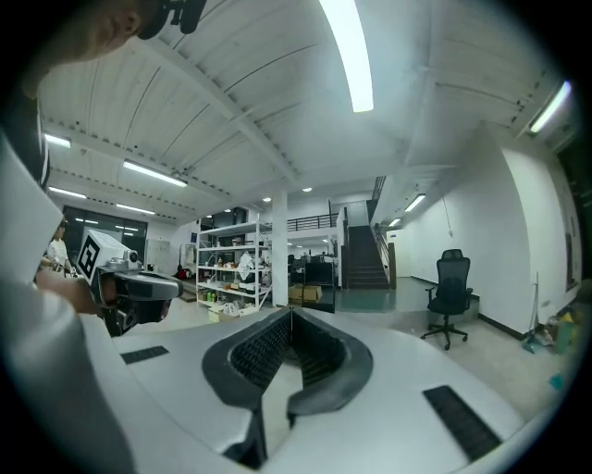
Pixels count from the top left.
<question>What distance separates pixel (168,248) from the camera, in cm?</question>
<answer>458.5 cm</answer>
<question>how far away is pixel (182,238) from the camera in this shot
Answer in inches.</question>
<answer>204.4 in</answer>
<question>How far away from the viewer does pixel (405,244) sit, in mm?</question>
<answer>4813 mm</answer>
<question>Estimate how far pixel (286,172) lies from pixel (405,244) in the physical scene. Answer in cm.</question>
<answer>546.7 cm</answer>
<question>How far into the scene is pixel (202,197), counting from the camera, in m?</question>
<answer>3.465 m</answer>
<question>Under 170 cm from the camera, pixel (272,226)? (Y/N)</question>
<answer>N</answer>
